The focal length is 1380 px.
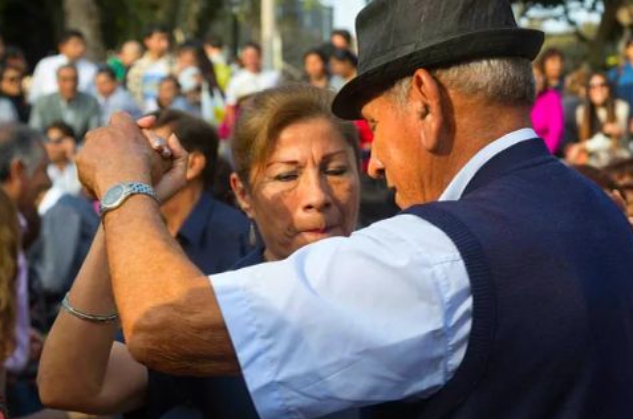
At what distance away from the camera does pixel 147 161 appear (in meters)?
2.60

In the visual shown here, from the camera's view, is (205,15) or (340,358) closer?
(340,358)

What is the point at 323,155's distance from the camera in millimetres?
3796

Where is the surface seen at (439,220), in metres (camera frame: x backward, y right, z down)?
(-2.25, 0.20, 0.02)

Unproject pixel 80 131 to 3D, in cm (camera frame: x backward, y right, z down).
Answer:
(-1317, -224, -74)

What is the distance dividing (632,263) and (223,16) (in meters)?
50.4

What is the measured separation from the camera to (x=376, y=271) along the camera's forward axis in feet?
7.12

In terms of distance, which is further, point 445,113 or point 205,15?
point 205,15

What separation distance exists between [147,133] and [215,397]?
900 millimetres

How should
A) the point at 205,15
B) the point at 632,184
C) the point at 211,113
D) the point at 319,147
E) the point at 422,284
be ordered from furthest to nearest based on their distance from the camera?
1. the point at 205,15
2. the point at 211,113
3. the point at 632,184
4. the point at 319,147
5. the point at 422,284

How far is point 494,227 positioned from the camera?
2.24 metres

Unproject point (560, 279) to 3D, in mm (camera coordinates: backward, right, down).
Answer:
(-2238, 397, 113)

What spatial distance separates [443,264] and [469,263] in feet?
0.14

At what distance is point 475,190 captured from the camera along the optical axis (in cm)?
239

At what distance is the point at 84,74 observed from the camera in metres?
14.7

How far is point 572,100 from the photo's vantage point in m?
14.1

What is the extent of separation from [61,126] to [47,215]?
307 centimetres

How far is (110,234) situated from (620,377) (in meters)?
0.90

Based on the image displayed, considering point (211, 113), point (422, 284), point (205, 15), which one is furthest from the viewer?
point (205, 15)

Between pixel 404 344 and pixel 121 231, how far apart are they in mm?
543

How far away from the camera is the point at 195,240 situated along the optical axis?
544cm

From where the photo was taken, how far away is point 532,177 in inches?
94.4

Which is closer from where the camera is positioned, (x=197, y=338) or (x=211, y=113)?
(x=197, y=338)
